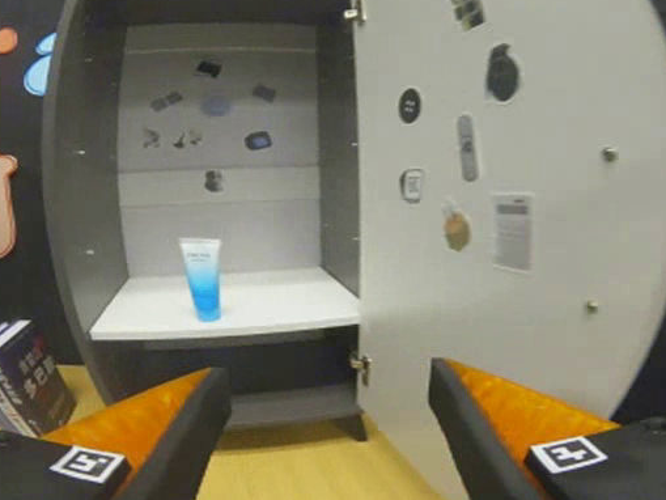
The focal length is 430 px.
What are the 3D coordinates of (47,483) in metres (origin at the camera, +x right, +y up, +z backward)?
(-0.057, -0.056, -0.060)

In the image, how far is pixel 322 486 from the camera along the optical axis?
1.815ft

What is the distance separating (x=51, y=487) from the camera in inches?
2.33

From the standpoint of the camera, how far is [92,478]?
6.7cm

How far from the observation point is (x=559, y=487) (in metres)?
0.064

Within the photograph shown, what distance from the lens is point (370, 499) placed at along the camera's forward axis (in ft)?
1.727

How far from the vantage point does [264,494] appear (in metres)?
0.526

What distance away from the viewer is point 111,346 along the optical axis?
572mm

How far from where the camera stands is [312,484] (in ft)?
1.818

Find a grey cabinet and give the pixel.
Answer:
(72, 170)
